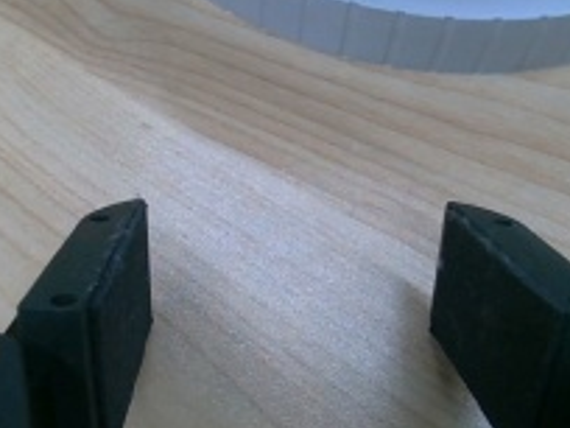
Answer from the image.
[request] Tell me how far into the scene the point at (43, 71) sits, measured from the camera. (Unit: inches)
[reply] 5.3 inches, roughly.
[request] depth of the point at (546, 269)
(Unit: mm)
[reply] Depth: 76 millimeters.
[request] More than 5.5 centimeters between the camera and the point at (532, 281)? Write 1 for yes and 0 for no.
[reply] 1
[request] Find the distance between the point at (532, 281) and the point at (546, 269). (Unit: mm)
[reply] About 4 millimeters.
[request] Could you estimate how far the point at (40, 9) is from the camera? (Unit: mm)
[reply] The camera is 144 millimeters from the point at (40, 9).
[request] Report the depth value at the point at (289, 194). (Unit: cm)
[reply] The depth is 12.1 centimeters.
